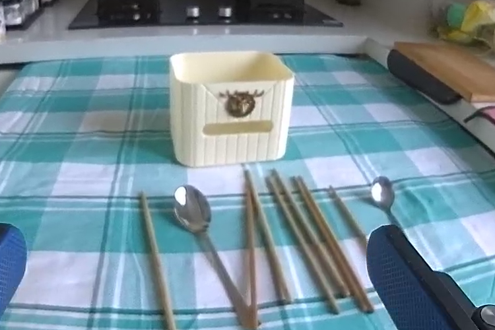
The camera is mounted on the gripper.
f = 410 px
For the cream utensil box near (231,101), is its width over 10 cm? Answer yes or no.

Yes.

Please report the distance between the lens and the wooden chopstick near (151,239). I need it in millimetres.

429 mm.

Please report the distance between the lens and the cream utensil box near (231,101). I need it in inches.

20.7 in.

